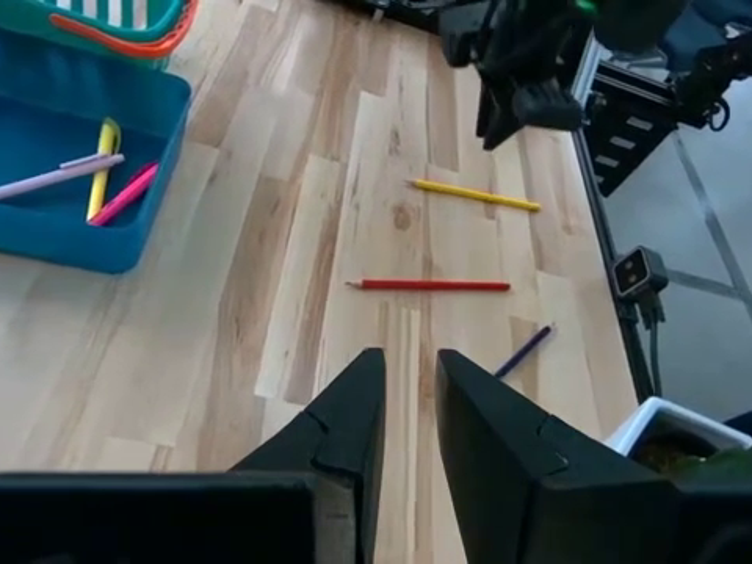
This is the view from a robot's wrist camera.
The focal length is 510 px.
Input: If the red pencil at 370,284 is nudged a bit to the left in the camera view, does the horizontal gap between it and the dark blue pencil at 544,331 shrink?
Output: no
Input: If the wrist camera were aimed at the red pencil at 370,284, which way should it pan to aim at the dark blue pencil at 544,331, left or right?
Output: right
